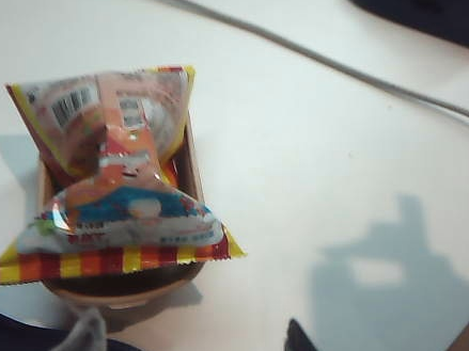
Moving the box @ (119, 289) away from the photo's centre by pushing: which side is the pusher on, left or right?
right

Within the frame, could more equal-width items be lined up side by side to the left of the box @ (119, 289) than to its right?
no

